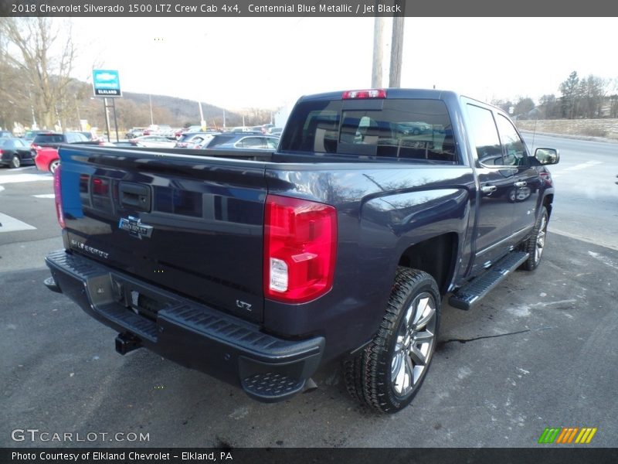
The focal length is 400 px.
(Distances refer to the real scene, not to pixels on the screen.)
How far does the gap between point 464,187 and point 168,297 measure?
2.12 m

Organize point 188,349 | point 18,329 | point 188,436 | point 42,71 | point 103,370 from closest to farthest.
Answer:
point 188,349 → point 188,436 → point 103,370 → point 18,329 → point 42,71

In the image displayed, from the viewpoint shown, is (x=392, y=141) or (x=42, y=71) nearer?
(x=392, y=141)

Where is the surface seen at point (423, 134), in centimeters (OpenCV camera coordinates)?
(92, -78, 321)

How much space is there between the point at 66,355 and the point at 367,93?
3208 mm

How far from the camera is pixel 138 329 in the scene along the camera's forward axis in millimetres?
2225

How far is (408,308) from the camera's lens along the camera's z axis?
2.43m

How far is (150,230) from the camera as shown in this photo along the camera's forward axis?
2.17 m

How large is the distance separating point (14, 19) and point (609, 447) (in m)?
46.7

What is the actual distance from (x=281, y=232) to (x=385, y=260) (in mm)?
664

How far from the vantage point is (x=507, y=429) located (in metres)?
2.42

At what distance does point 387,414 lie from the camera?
247 centimetres

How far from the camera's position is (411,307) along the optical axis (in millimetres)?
2479

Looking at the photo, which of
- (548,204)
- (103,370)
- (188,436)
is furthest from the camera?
(548,204)

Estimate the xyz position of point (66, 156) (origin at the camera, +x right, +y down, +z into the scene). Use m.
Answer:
(-1.64, -0.51, 2.70)

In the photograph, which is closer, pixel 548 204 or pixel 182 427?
pixel 182 427

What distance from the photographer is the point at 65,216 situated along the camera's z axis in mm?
2799

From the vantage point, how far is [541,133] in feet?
118

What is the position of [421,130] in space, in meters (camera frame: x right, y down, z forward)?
(0.90, -0.82, 3.22)

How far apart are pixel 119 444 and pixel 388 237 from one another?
6.24 ft

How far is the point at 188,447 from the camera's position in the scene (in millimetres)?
2240

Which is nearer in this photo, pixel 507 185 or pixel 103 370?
pixel 103 370

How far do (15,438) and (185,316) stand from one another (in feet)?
4.34
